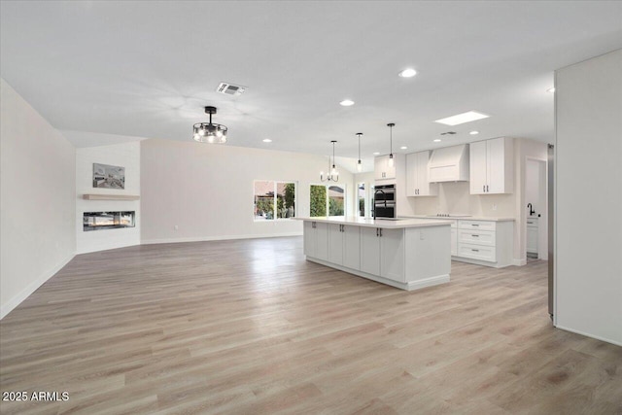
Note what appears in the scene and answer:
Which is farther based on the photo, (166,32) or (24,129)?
(24,129)

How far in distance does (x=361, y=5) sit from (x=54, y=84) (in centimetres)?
335

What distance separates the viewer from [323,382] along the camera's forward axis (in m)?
2.07

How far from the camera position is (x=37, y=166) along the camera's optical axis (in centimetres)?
433

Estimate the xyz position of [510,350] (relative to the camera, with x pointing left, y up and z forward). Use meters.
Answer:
(-1.59, -1.14, 2.51)

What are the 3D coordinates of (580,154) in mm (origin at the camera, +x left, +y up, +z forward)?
(-2408, 477, 2818)

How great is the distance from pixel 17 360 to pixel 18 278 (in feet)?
5.95

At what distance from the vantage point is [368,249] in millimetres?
4812

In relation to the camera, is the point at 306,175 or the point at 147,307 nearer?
the point at 147,307

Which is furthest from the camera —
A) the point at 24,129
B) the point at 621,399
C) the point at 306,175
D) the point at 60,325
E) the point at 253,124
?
the point at 306,175

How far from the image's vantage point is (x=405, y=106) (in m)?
4.14

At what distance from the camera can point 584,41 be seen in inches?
97.7

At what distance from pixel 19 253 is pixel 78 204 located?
4.13 metres

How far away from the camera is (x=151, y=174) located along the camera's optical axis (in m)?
9.11

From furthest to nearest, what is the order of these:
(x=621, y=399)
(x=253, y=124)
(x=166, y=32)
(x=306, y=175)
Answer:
(x=306, y=175)
(x=253, y=124)
(x=166, y=32)
(x=621, y=399)

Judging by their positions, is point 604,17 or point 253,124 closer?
point 604,17

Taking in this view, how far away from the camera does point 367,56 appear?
2770mm

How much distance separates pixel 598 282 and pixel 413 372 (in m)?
1.91

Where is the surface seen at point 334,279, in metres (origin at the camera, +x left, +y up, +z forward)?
(-0.37, -1.11, 4.88)

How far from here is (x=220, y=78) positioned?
3232 mm

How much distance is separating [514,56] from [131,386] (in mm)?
3895

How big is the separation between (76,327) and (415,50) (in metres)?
3.99

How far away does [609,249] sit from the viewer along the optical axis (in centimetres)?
265
